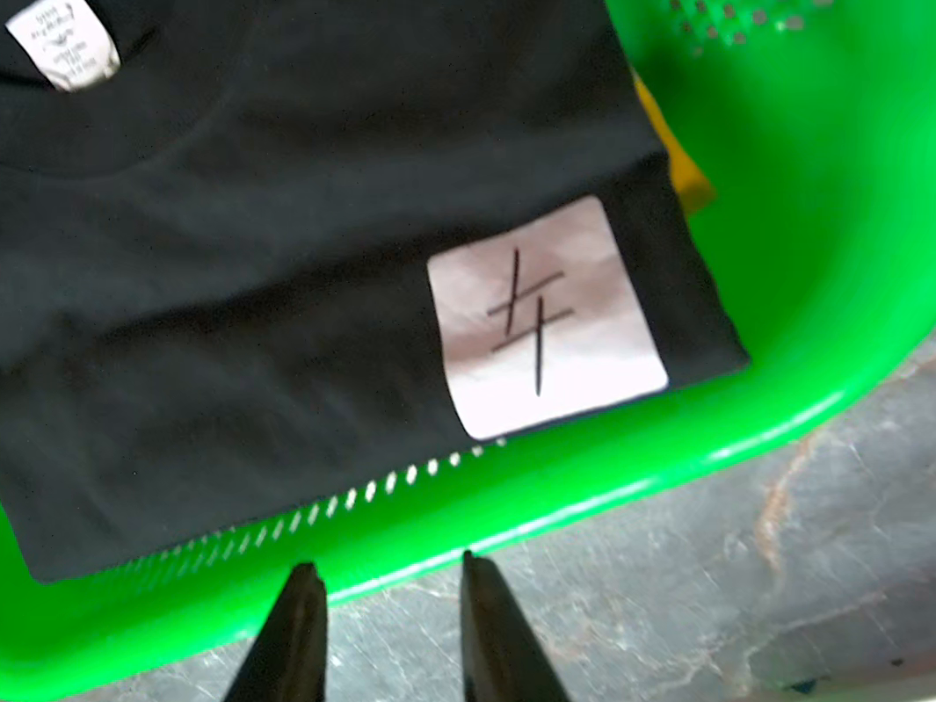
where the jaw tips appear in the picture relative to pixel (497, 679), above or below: Above
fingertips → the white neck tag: 18.9 cm
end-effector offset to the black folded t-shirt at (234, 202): Left by 5.0 cm, up by 1.8 cm, forward by 11.8 cm
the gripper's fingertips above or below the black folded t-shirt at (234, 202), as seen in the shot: Below
